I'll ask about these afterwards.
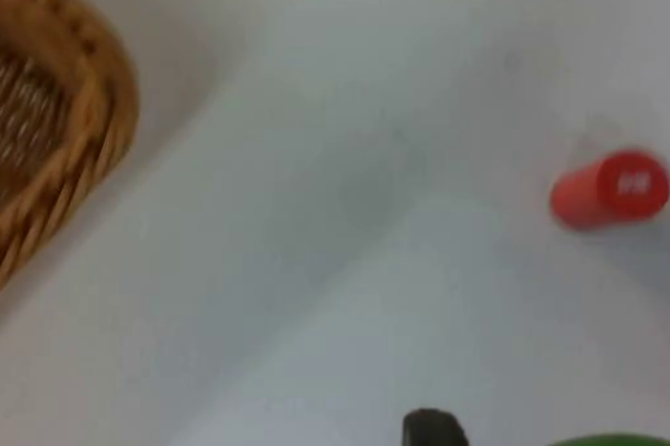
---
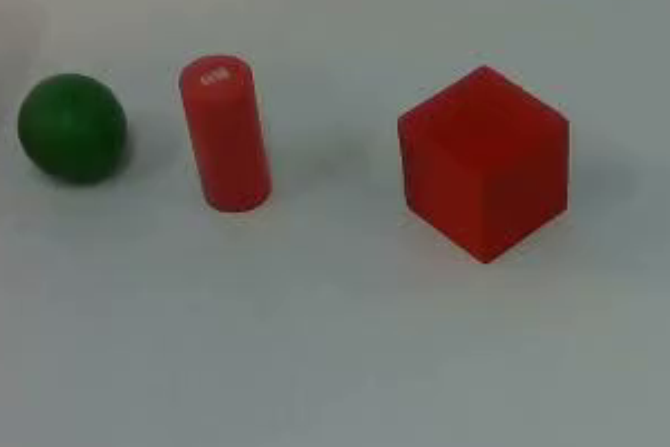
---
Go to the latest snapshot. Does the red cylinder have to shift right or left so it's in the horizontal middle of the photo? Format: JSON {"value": "right"}
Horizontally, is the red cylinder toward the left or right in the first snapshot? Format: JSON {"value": "right"}
